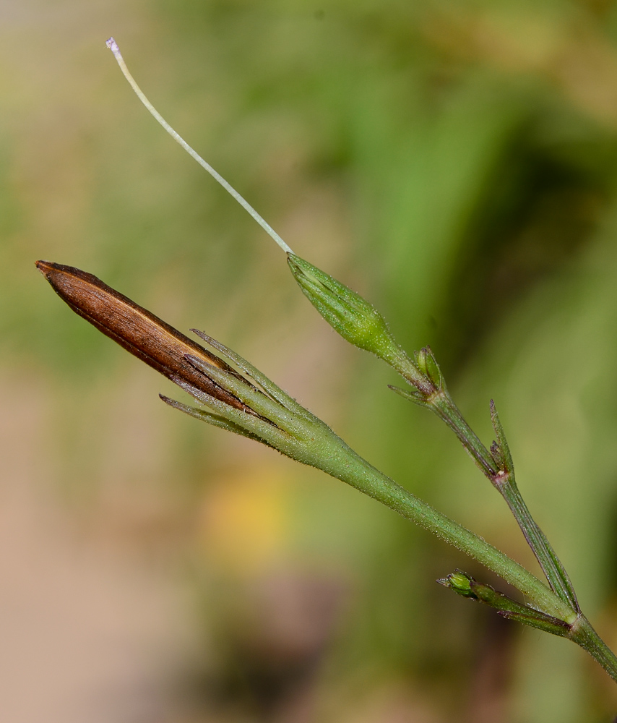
Query: will need to grip the brown ribbed capsule at [136, 330], how wide is it
Result: 0.2cm
Query: Can you estimate how long the brown ribbed capsule at [136, 330] is?
Result: 1.4cm
Query: how long the green stem at [441, 526] is?
Result: 1.6cm
Query: How far is the green stem at [441, 526] from where the picture was taken?
A) 10.3cm
B) 5.2cm
Result: B)
